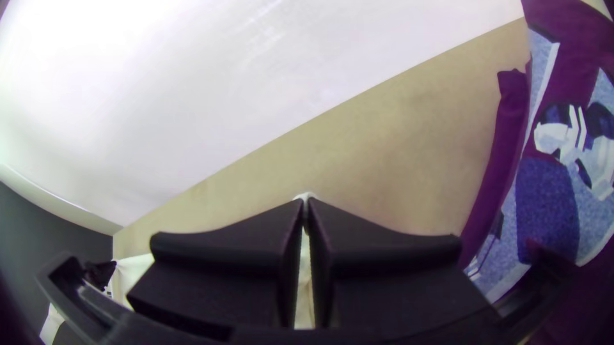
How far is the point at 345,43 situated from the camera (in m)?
0.30

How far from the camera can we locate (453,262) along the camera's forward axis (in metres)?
0.04

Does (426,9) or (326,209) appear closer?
(326,209)

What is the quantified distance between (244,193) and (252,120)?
183mm

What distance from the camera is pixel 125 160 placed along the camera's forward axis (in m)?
0.39

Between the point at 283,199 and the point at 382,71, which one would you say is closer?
the point at 283,199

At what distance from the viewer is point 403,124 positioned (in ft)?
0.62

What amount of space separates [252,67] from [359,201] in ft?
0.80

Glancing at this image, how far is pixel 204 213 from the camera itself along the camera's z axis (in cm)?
26.8

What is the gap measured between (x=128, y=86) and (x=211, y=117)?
0.17m

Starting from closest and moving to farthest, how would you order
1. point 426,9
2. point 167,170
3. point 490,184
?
point 490,184, point 426,9, point 167,170

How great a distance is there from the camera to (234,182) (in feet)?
0.86

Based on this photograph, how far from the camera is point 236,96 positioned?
344mm

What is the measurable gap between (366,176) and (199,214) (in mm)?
230

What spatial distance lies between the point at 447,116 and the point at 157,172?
1.931 ft

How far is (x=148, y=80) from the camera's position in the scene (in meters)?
0.27

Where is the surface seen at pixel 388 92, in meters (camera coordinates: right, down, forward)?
(0.083, -0.056, 0.211)

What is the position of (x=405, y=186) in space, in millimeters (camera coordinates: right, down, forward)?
(80, 33, 166)

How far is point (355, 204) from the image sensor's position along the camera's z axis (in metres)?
0.18

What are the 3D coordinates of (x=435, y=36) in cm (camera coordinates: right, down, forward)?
(22.2, -19.2, 30.0)

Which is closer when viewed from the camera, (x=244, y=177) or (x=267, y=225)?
(x=267, y=225)

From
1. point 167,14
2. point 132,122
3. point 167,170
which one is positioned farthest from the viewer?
point 167,170

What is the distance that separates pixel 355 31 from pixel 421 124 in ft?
0.61
